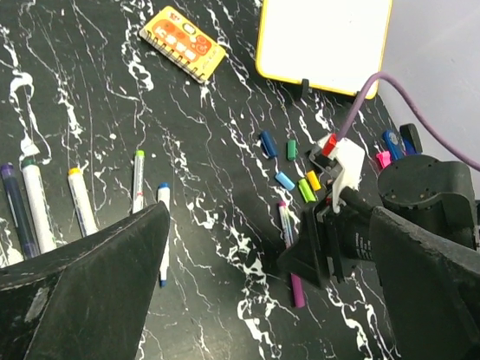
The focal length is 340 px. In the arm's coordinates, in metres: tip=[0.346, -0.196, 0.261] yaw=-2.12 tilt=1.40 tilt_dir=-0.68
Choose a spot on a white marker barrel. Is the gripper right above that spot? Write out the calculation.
White marker barrel: pixel (80, 193)
Where the gripper would land: (117, 285)
Gap right in the image: about -0.054 m
Gap up in the image: about 0.079 m
Image right, in the arm's axes = (cos(yaw), sin(yaw)) = (cos(-2.12), sin(-2.12)) = (-0.522, -0.853)
Image up, in the arm's axes = (-sin(yaw), cos(yaw)) = (0.853, -0.522)
Move = gap right * image right + gap up * image up = -0.054 * (-0.522, -0.853) + 0.079 * (0.853, -0.522) = (0.096, 0.005) m
Goal = tip + move = (0.346, -0.196) + (0.096, 0.005) = (0.442, -0.191) m
Length of the move = sqrt(0.096^2 + 0.005^2) = 0.096 m
Lined up (within 0.02 m)? 0.096 >= 0.02, so no
